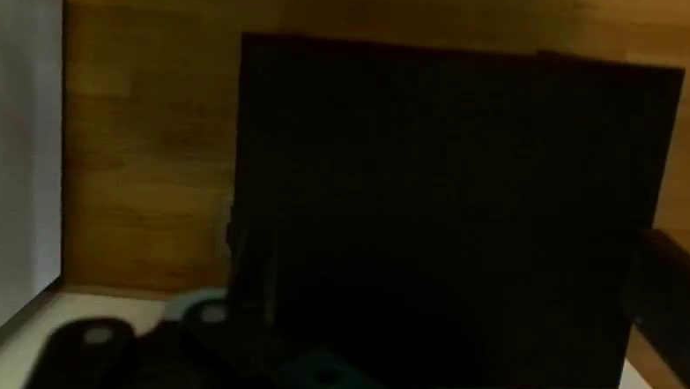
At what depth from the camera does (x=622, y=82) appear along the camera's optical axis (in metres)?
0.788

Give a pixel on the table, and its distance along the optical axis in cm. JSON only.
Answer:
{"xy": [443, 136], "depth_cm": 81.1}

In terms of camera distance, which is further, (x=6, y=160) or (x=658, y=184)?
(x=6, y=160)

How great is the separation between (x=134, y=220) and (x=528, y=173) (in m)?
0.837

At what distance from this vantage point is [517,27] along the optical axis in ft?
3.989

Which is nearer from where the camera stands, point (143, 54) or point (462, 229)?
point (462, 229)

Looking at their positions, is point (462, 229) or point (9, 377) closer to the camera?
point (462, 229)

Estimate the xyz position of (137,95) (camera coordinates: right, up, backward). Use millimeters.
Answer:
(-409, 194, -1254)

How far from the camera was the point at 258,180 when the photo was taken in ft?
2.724

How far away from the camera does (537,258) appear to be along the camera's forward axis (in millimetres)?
853

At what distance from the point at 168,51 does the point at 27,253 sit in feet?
1.518

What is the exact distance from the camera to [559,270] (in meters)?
0.857

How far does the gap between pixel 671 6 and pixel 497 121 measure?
2.070 feet

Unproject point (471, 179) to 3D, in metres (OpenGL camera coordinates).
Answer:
(0.160, 0.019, -0.826)

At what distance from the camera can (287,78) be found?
79.4 cm

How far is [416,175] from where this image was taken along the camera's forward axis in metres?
0.825

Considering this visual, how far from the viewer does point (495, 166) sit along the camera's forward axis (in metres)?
0.820

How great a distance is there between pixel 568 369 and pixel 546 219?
0.220 m
